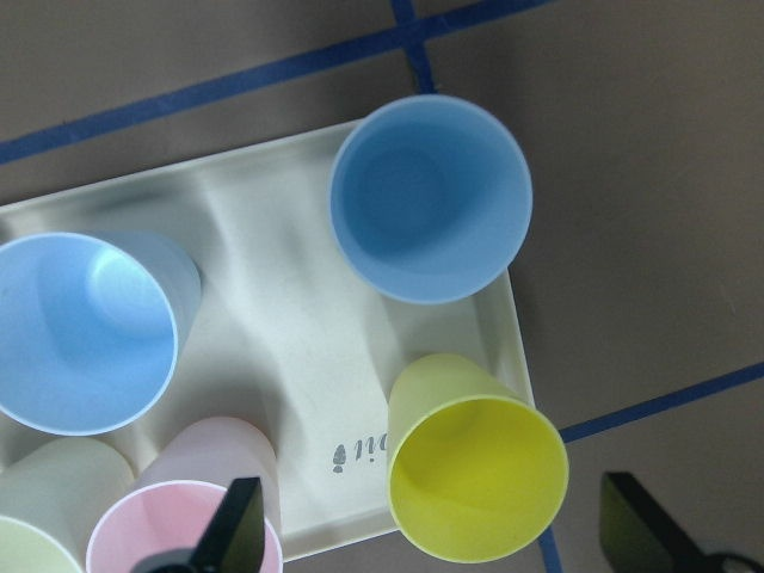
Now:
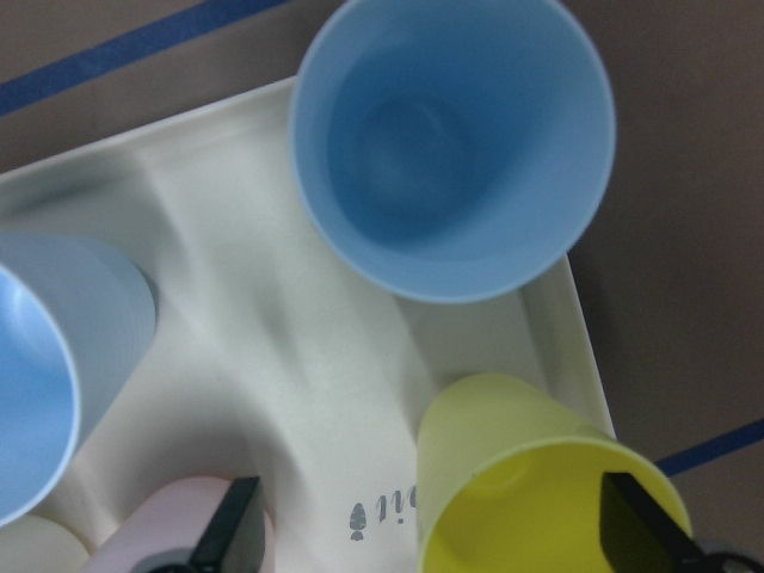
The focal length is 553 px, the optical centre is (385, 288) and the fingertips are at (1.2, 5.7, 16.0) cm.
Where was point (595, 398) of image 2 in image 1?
[521, 376]
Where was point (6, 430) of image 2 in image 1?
[97, 372]
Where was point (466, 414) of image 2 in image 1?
[427, 381]
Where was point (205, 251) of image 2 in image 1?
[242, 248]
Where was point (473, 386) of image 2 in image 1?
[432, 362]
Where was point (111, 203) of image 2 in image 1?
[173, 208]
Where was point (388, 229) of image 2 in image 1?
[381, 244]
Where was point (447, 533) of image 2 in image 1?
[405, 463]
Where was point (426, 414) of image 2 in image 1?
[397, 381]
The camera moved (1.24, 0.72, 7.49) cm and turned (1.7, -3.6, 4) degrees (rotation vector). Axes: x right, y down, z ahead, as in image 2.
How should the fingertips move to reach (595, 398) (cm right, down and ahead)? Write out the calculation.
In image 1: (521, 376)
Lens distortion: small
Corrected for the turn = (521, 376) rotated by (-1.7, 3.6, -4) degrees = (566, 383)
Shift in x = 566 - 595 = -29 px
Pixels from centre = 566 - 385 = 181 px
Depth = (focal length * move right - pixels from centre * move ahead) / shift = (553 * 1.24 - 181 * 7.49) / (-29) = (685.72 - 1355.69) / (-29) = -669.97 / (-29) = 23.1 cm
Right of the camera = (x - centre x) * depth / focal length = (595 - 385) * 23.1 / 553 = 8.8 cm
Down from the camera = (y - centre y) * depth / focal length = (398 - 288) * 23.1 / 553 = 4.6 cm
Offset = (right, down, depth) - fingertips = (8.8, 4.6, 23.1) - (1.2, 5.7, 16.0) = (7.6, -1.1, 7.1) cm
Between the fingers? no
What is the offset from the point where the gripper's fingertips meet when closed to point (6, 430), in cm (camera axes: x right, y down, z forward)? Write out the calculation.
In image 1: (97, 372)
Lens distortion: small
Corrected for the turn = (97, 372) rotated by (-1.7, 3.6, -4) degrees = (145, 404)
Shift in x = 145 - 6 = 139 px
Pixels from centre = 145 - 385 = -240 px
Depth = (focal length * move right - pixels from centre * move ahead) / shift = (553 * 1.24 - (-240) * 7.49) / 139 = (685.72 - (-1797.6)) / 139 = 2483.32 / 139 = 17.9 cm
Right of the camera = (x - centre x) * depth / focal length = (6 - 385) * 17.9 / 553 = -12.3 cm
Down from the camera = (y - centre y) * depth / focal length = (430 - 288) * 17.9 / 553 = 4.6 cm
Offset = (right, down, depth) - fingertips = (-12.3, 4.6, 17.9) - (1.2, 5.7, 16.0) = (-13.5, -1.1, 1.9) cm
Between the fingers? no
